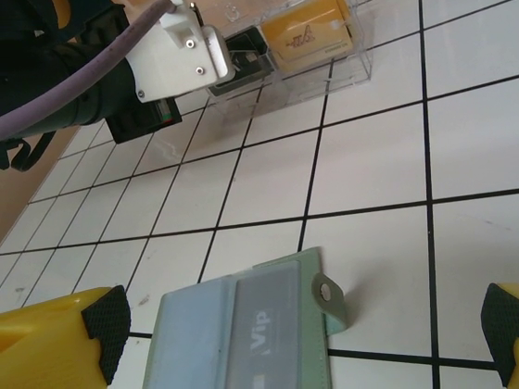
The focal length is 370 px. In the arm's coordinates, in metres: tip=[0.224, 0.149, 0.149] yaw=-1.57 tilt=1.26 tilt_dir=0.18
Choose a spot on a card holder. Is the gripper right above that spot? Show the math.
Card holder: at (241, 324)
Going straight down, the gripper lands: below the picture
Offset right in the picture ≈ -0.129 m
Offset up in the picture ≈ 0.062 m
Picture right, in the arm's axes = (cos(yaw), sin(yaw)) = (cos(-1.57), sin(-1.57)) = (0.001, -1.000)
Picture up, in the arm's axes = (-sin(yaw), cos(yaw)) = (1.000, 0.001)
Move = offset right * picture right + offset up * picture up = -0.129 * (0.001, -1.000) + 0.062 * (1.000, 0.001) = (0.062, 0.129) m
Goal = tip + move = (0.224, 0.149) + (0.062, 0.129) = (0.286, 0.278) m
Length of the move = sqrt(0.062^2 + 0.129^2) = 0.143 m
Lined up (within 0.02 m)? 0.143 >= 0.02, so no
